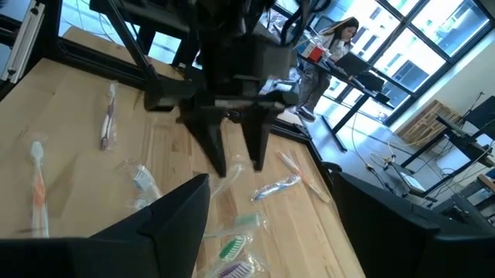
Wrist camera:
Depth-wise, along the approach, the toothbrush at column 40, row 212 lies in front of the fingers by 16.2 centimetres.
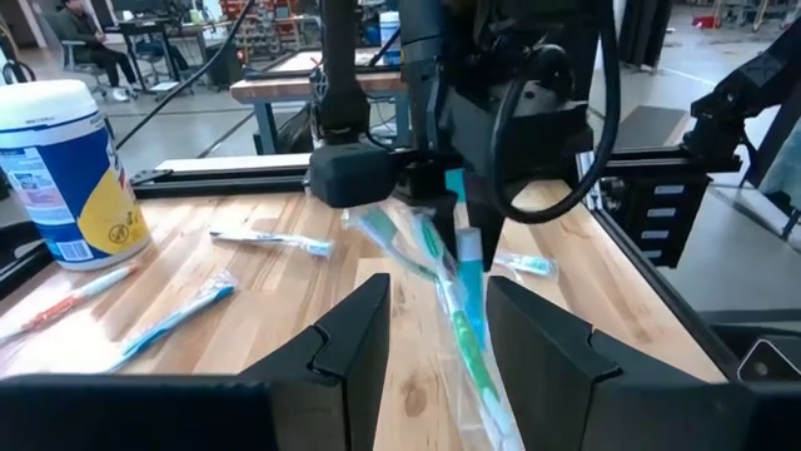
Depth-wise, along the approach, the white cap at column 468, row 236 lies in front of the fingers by 15.7 centimetres.
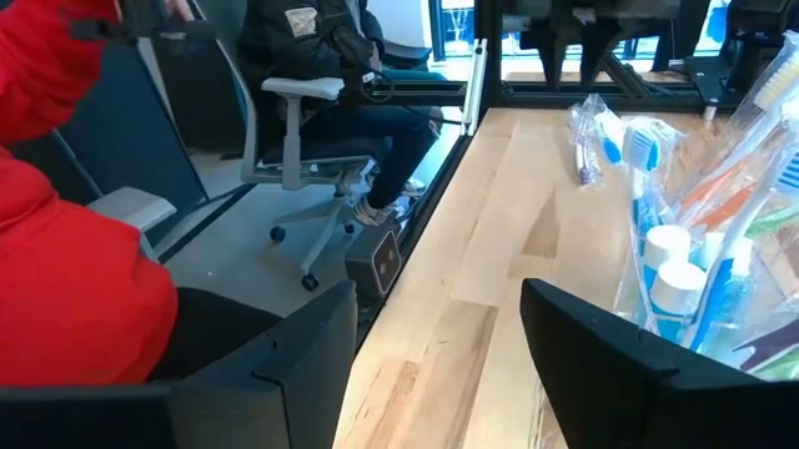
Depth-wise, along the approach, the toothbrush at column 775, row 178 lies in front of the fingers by 8.8 centimetres.
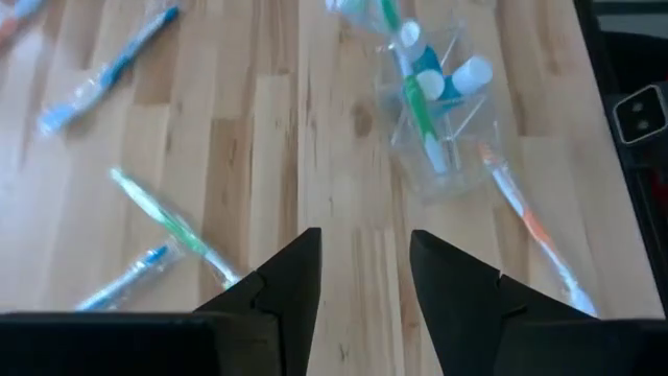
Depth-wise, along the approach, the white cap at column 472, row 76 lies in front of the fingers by 16.2 centimetres.
